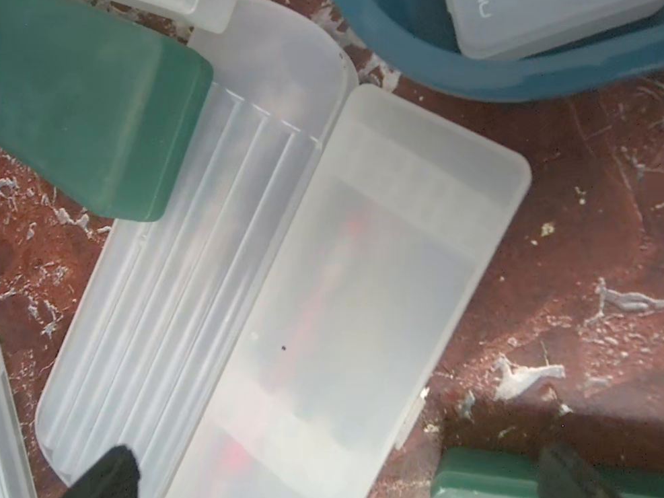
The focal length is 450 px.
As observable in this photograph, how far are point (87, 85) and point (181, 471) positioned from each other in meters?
0.151

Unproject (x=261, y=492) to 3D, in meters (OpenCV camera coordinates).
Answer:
(-0.027, 0.087, 0.183)

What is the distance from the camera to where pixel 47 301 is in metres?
0.248

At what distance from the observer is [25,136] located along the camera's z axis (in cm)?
18.9

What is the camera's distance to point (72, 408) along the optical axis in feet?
0.748

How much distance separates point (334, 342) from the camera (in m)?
0.168

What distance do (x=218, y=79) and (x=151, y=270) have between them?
8.8 cm

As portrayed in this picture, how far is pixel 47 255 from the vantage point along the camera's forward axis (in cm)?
24.6

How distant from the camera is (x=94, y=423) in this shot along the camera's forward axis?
22.6 cm

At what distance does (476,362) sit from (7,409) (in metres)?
0.244

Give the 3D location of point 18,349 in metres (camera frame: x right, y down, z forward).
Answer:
(-0.172, 0.050, 0.254)

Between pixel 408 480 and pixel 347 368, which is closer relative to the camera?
pixel 347 368

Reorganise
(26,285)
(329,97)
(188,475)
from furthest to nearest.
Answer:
(26,285) → (188,475) → (329,97)

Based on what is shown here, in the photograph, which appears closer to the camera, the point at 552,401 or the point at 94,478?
the point at 94,478

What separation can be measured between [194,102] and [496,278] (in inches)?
5.22

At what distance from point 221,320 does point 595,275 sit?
0.148 metres

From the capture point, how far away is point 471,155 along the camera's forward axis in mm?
147

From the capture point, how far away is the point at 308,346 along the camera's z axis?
0.172 m

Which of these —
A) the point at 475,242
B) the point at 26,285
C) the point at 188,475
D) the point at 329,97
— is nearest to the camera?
the point at 475,242

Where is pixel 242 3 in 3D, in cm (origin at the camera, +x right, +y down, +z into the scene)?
(-3.7, -9.4, 17.8)

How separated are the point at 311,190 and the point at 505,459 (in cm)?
11.3

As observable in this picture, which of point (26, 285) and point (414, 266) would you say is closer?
point (414, 266)

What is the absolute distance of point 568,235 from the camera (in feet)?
0.533
